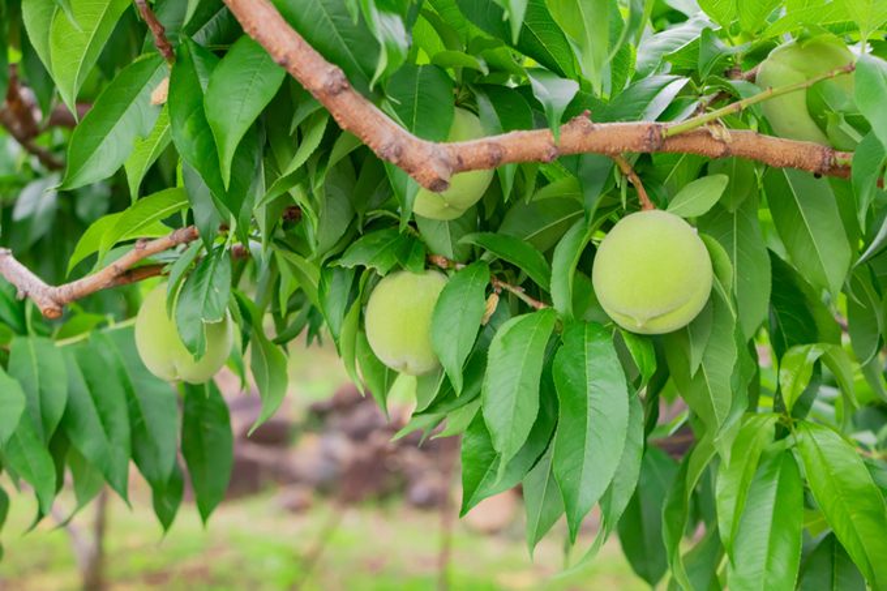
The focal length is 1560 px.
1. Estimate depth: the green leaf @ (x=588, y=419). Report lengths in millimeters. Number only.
780
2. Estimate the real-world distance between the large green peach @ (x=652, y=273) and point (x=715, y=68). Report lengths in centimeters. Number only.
15
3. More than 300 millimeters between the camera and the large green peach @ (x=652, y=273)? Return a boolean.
true
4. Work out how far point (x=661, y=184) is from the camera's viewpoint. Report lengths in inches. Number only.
34
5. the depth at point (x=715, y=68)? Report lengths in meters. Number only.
0.87
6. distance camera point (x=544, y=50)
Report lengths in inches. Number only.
33
